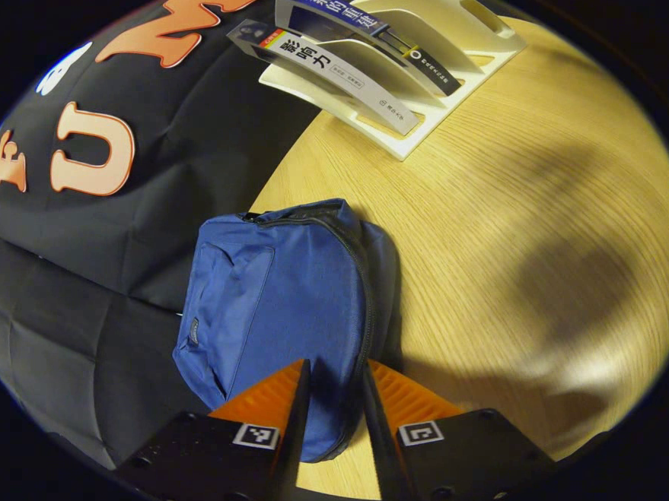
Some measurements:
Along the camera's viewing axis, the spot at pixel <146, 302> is 70.0 cm out.
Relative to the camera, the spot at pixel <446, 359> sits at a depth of 14.1 cm.
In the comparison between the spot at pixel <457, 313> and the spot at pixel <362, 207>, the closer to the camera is the spot at pixel <457, 313>.
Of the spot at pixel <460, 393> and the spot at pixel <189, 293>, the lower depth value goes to the spot at pixel <460, 393>.
